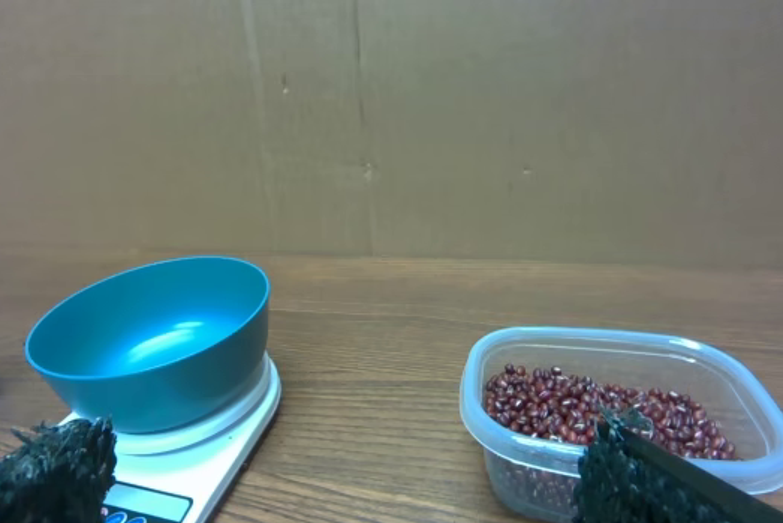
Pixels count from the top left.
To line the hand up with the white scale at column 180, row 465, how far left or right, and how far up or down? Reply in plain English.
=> 11.4 centimetres to the left and 17.8 centimetres down.
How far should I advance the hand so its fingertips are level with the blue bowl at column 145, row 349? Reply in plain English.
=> I'd say 27.1 centimetres.
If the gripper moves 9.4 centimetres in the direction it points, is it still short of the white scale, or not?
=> Yes.
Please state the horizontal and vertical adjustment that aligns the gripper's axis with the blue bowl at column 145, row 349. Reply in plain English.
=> It's 17.7 centimetres to the left and 16.2 centimetres down.
